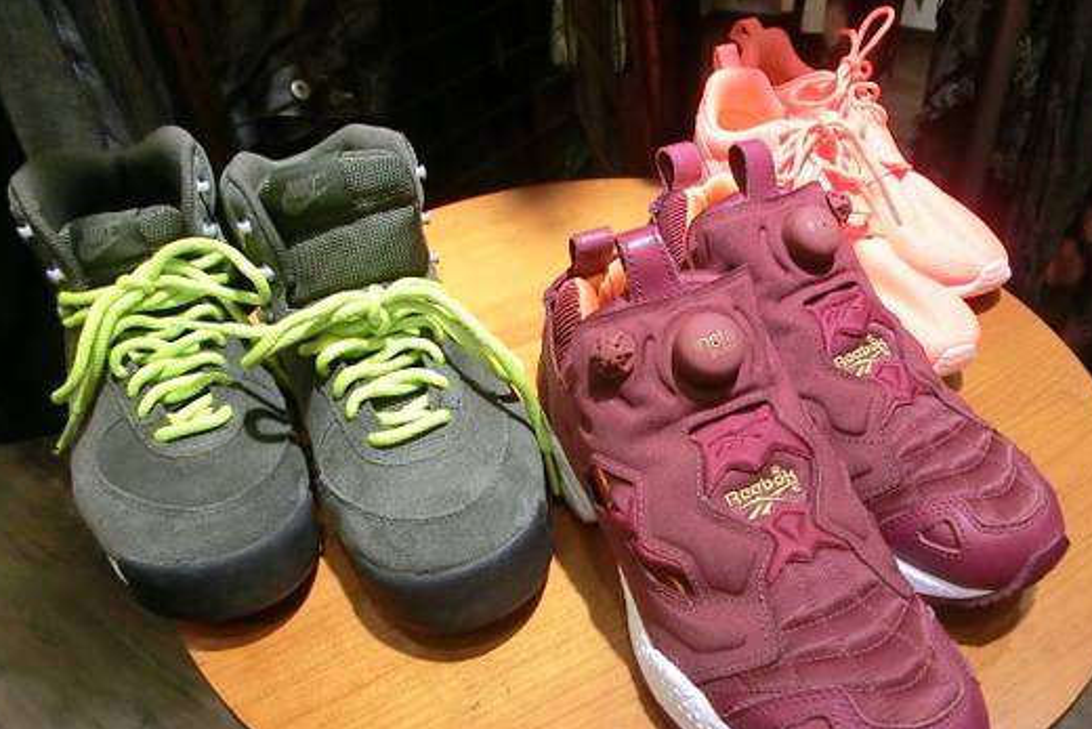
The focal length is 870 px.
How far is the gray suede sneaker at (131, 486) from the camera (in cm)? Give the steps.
Opposite edges: (112, 150), (227, 621)
True size across the view ~ 26.0 cm
Apparent size = sqrt((227 - 112)**2 + (621 - 150)**2) = 485 px
Depth = focal length * true size / apparent size = 870 * 26.0 / 485 = 46.6 cm
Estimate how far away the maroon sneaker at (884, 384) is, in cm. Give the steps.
Opposite edges: (729, 152), (1037, 582)
True size across the view ~ 28.0 cm
Apparent size = sqrt((1037 - 729)**2 + (582 - 152)**2) = 529 px
Depth = focal length * true size / apparent size = 870 * 28.0 / 529 = 46.0 cm
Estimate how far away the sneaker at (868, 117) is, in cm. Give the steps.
Opposite edges: (749, 17), (986, 294)
True size across the view ~ 27.3 cm
Apparent size = sqrt((986 - 749)**2 + (294 - 17)**2) = 365 px
Depth = focal length * true size / apparent size = 870 * 27.3 / 365 = 65.1 cm
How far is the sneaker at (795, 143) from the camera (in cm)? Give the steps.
Opposite edges: (695, 139), (978, 319)
True size across the view ~ 23.0 cm
Apparent size = sqrt((978 - 695)**2 + (319 - 139)**2) = 335 px
Depth = focal length * true size / apparent size = 870 * 23.0 / 335 = 59.7 cm
